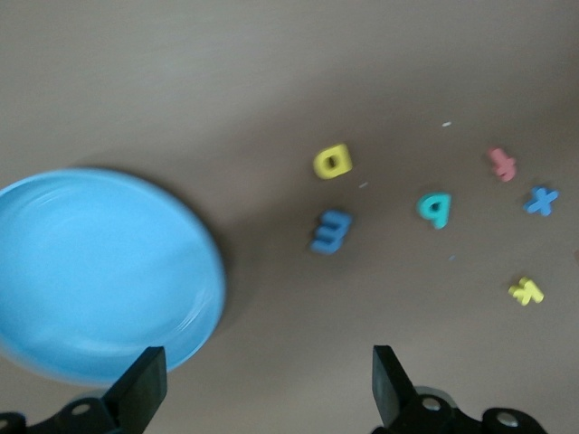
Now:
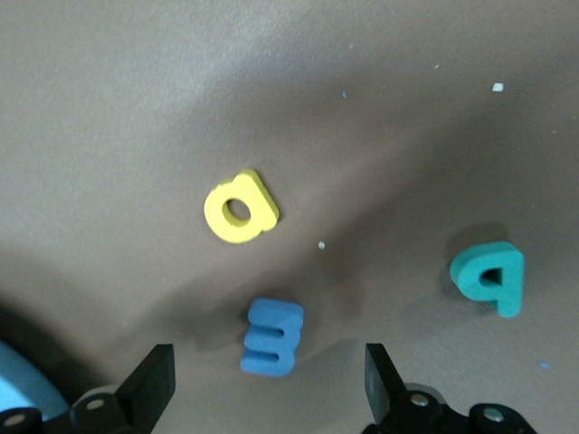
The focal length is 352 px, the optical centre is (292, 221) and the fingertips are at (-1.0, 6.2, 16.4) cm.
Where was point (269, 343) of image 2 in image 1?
[329, 233]
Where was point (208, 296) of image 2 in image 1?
[302, 206]
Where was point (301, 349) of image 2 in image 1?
[346, 237]
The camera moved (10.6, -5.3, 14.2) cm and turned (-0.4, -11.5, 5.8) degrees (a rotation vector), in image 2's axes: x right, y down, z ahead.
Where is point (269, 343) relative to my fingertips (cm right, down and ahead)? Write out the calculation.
Same point in image 1: (329, 233)
Lens distortion: small
With the camera's turn undone = (329, 233) rotated by (0.4, 11.5, -5.8) degrees = (404, 223)
Disparity in x = 404 - 269 = 135 px
Pixels from centre = 404 - 292 = 112 px
Depth = (focal length * move right - pixels from centre * move ahead) / disparity = (352 * 10.6 - 112 * 14.2) / 135 = (3731.2 - 1590.4) / 135 = 2140.8 / 135 = 15.9 cm
Right of the camera = (x - centre x) * depth / focal length = (269 - 292) * 15.9 / 352 = -1.0 cm
Down from the camera = (y - centre y) * depth / focal length = (343 - 221) * 15.9 / 352 = 5.5 cm
Offset = (right, down, depth) - fingertips = (-1.0, 5.5, 15.9) - (-1.0, 6.2, 16.4) = (0.0, -0.7, -0.5) cm
Between the fingers? yes
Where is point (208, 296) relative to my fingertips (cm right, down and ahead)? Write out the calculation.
Same point in image 1: (302, 206)
Lens distortion: small
With the camera's turn undone = (302, 206) rotated by (0.4, 11.5, -5.8) degrees = (372, 199)
Disparity in x = 372 - 208 = 164 px
Pixels from centre = 372 - 292 = 80 px
Depth = (focal length * move right - pixels from centre * move ahead) / disparity = (352 * 10.6 - 80 * 14.2) / 164 = (3731.2 - 1136) / 164 = 2595.2 / 164 = 15.8 cm
Right of the camera = (x - centre x) * depth / focal length = (208 - 292) * 15.8 / 352 = -3.8 cm
Down from the camera = (y - centre y) * depth / focal length = (296 - 221) * 15.8 / 352 = 3.4 cm
Offset = (right, down, depth) - fingertips = (-3.8, 3.4, 15.8) - (-1.0, 6.2, 16.4) = (-2.8, -2.8, -0.6) cm
Between the fingers? no
